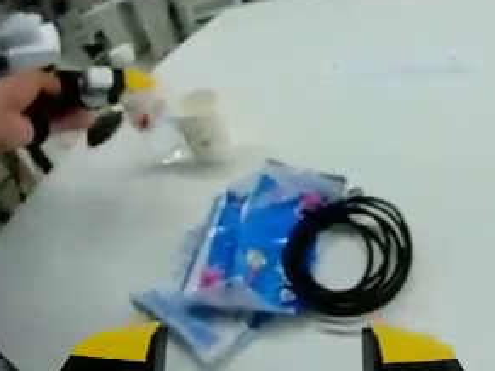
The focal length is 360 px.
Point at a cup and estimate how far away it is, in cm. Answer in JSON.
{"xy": [198, 119], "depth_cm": 42.7}
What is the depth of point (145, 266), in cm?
36.4
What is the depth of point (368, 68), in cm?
55.3
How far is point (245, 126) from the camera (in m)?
0.526
